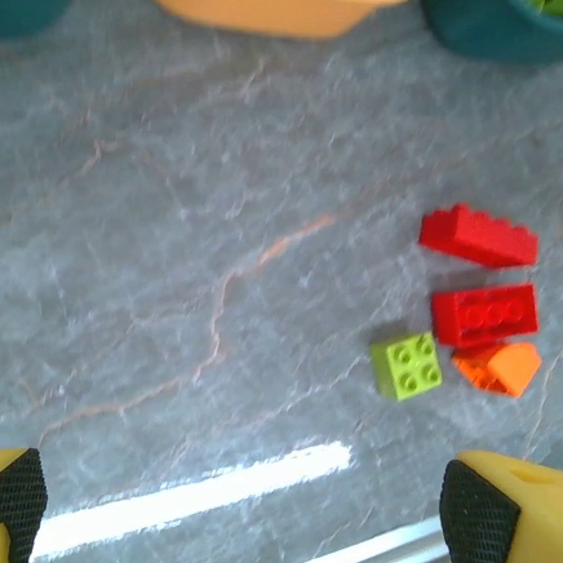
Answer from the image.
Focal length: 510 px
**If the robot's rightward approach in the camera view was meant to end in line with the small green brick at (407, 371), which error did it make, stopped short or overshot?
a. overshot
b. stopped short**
b

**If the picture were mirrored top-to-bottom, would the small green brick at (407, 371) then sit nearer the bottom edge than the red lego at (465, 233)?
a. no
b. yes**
a

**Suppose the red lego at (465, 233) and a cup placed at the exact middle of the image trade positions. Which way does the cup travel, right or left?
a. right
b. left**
a

